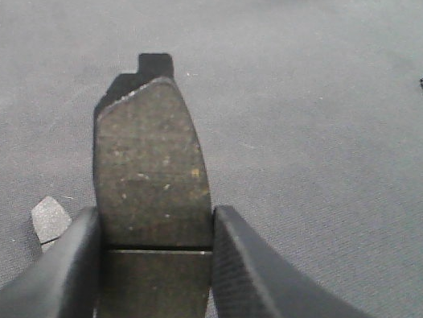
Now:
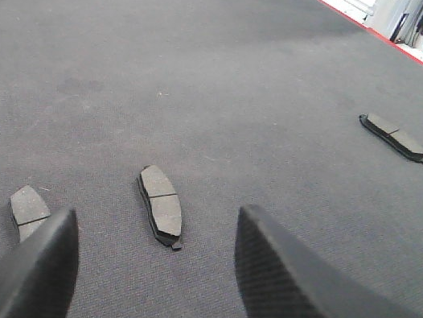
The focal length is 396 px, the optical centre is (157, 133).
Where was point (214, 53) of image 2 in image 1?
[245, 20]
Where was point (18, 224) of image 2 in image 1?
[41, 242]
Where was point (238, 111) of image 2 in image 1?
[277, 87]
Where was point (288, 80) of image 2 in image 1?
[333, 44]
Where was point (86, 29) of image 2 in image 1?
[102, 7]
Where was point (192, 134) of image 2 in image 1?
[227, 118]
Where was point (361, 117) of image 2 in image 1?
[422, 80]
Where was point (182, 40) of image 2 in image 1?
[208, 8]
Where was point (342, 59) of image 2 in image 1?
[394, 13]
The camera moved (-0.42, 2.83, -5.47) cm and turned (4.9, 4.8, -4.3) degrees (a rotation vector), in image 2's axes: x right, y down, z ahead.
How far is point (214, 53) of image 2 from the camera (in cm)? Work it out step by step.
Same point in image 1: (245, 20)
Lens distortion: small
Without the rotation = (245, 20) rotated by (-4.9, -4.8, 4.3) degrees = (216, 63)
Parallax in y = 63 - 53 = 10 px
Pixels from centre = 63 - 133 = -70 px
Depth = (focal length * move down - pixels from centre * move ahead) / parallax = (396 * 2.83 - (-70) * (-5.47)) / 10 = (1120.68 - 382.9) / 10 = 737.78 / 10 = 73.8 cm
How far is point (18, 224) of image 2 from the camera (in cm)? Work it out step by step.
Same point in image 1: (41, 242)
Lens distortion: small
Without the rotation = (41, 242) rotated by (-4.9, -4.8, 4.3) degrees = (-10, 272)
Parallax in y = 272 - 224 = 48 px
Pixels from centre = 272 - 133 = 139 px
Depth = (focal length * move down - pixels from centre * move ahead) / parallax = (396 * 2.83 - 139 * (-5.47)) / 48 = (1120.68 - (-760.33)) / 48 = 1881.01 / 48 = 39.2 cm
